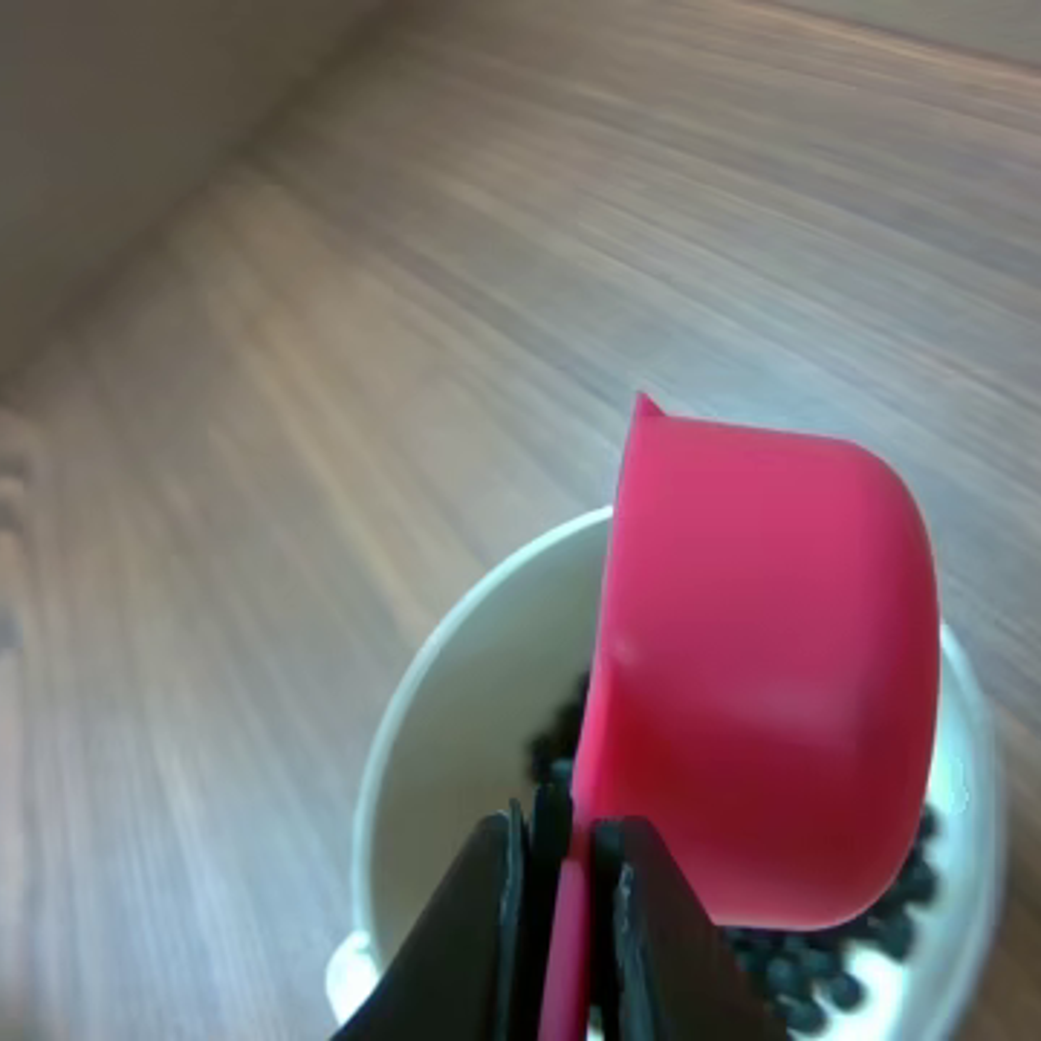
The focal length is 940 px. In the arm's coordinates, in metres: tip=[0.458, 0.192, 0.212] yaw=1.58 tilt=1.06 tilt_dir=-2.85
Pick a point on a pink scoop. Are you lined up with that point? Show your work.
Pink scoop: at (814, 756)
Spot straight below the gripper: (566, 863)
Offset right in the picture ≈ 0.019 m
Offset up in the picture ≈ 0.018 m
Picture right, in the arm's axes = (cos(yaw), sin(yaw)) = (cos(1.58), sin(1.58)) = (-0.009, 1.000)
Picture up, in the arm's axes = (-sin(yaw), cos(yaw)) = (-1.000, -0.009)
Move = offset right × picture right + offset up × picture up = 0.019 × (-0.009, 1.000) + 0.018 × (-1.000, -0.009) = (-0.018, 0.019) m
Target = tip + move = (0.458, 0.192) + (-0.018, 0.019) = (0.440, 0.211) m
Length of the move = √((-0.018)² + 0.019²) = 0.026 m
Lined up (within 0.02 m)? 0.026 ≥ 0.02, so no
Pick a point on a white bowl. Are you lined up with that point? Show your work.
White bowl: at (493, 678)
Spot straight below the gripper: (566, 863)
Offset right in the picture ≈ -0.102 m
Offset up in the picture ≈ 0.094 m
Picture right, in the arm's axes = (cos(yaw), sin(yaw)) = (cos(1.58), sin(1.58)) = (-0.009, 1.000)
Picture up, in the arm's axes = (-sin(yaw), cos(yaw)) = (-1.000, -0.009)
Move = offset right × picture right + offset up × picture up = -0.102 × (-0.009, 1.000) + 0.094 × (-1.000, -0.009) = (-0.093, -0.103) m
Target = tip + move = (0.458, 0.192) + (-0.093, -0.103) = (0.365, 0.089) m
Length of the move = √((-0.093)² + (-0.103)²) = 0.139 m
Lined up (within 0.02 m)? 0.139 ≥ 0.02, so no
